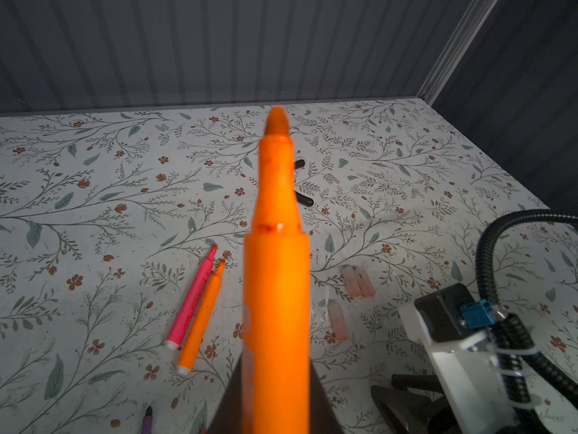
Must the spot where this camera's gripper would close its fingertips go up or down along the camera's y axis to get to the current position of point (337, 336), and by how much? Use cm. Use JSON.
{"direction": "down", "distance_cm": 7.9}

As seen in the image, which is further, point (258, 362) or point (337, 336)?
point (337, 336)

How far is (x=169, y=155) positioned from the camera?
0.41 m

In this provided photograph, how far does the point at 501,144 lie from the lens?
641 millimetres

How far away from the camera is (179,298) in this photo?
0.914 ft

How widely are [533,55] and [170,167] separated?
30.90 inches

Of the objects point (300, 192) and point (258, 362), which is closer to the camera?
point (258, 362)

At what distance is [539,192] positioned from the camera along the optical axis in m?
0.59

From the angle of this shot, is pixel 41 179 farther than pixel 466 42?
No

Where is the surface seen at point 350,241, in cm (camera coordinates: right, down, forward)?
(9.3, 3.5, 37.8)

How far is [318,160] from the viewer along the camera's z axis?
0.48 metres

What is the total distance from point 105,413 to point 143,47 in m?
0.52

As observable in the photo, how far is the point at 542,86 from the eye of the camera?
0.56 metres

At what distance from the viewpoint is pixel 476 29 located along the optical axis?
644 mm

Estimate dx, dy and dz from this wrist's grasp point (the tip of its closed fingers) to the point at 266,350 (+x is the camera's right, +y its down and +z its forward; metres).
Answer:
(0.003, -0.025, -0.044)

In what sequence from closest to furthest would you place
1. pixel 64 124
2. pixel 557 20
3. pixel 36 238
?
1. pixel 36 238
2. pixel 64 124
3. pixel 557 20

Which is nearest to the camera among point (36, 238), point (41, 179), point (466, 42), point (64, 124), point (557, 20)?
point (36, 238)

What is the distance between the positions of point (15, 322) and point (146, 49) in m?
0.45

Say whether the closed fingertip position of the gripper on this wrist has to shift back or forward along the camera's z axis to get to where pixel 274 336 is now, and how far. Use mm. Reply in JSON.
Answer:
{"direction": "back", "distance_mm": 44}

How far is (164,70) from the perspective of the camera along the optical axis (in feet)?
1.55

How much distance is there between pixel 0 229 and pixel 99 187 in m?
0.12

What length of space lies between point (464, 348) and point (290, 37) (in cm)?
57.4

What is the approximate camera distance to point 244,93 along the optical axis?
1.875ft

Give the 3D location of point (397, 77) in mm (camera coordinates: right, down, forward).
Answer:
(304, -368, 710)

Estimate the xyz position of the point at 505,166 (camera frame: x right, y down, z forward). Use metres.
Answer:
(0.532, -0.117, 0.639)

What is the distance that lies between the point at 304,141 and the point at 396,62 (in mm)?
386

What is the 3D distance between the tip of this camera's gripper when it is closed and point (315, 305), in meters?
0.23
